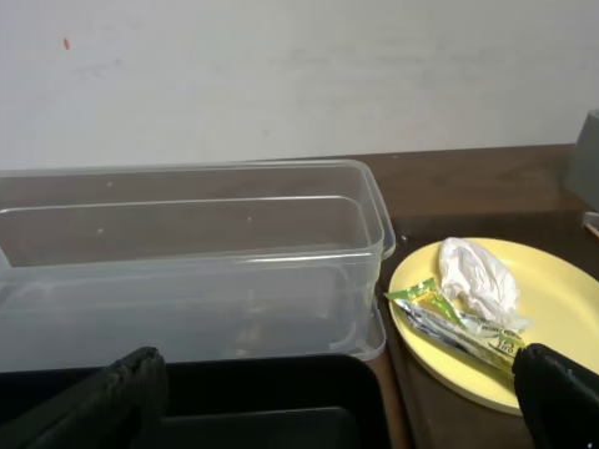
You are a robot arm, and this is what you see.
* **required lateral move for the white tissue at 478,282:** right
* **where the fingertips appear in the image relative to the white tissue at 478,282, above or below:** below
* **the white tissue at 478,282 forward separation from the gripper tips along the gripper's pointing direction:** 20.9cm
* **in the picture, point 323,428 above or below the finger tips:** below
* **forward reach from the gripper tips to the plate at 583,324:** 18.4cm
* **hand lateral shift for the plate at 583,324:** right 19.6cm
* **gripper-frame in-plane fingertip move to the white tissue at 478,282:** right 11.5cm, down 11.8cm
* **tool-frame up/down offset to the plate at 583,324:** down 14.2cm
